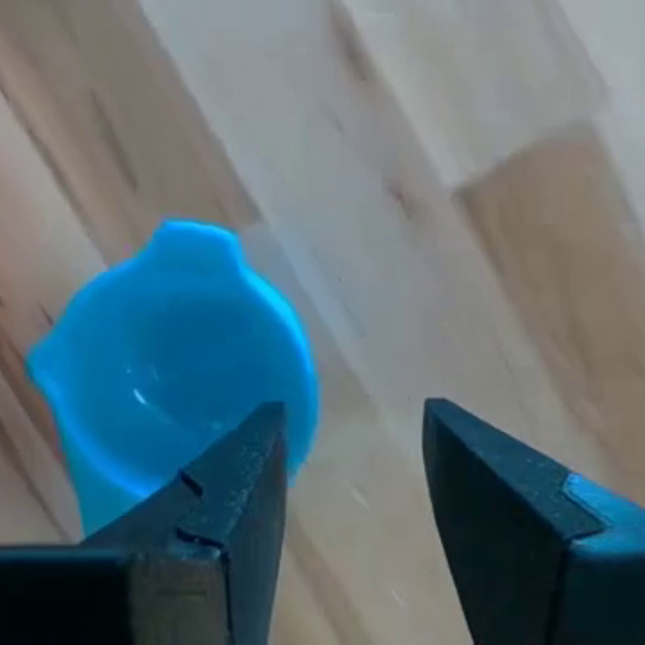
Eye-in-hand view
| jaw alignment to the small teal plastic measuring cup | 4 centimetres to the left; 0 centimetres up |
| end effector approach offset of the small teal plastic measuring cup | 3 centimetres |
